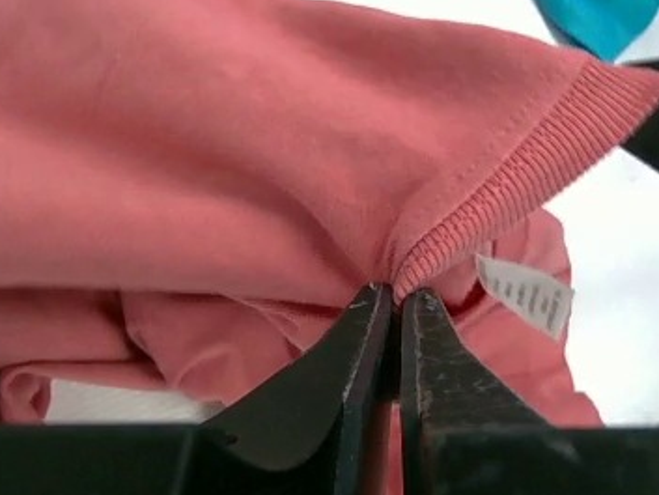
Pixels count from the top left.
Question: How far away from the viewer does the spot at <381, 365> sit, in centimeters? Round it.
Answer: Depth: 12 cm.

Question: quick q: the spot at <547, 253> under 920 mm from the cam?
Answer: yes

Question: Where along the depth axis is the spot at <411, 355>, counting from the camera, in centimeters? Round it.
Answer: Somewhere near 10 cm.

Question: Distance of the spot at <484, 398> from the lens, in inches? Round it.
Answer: That's 3 in.

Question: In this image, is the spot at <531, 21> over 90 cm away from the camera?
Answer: no

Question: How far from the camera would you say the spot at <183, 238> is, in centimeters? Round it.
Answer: Looks like 17 cm.

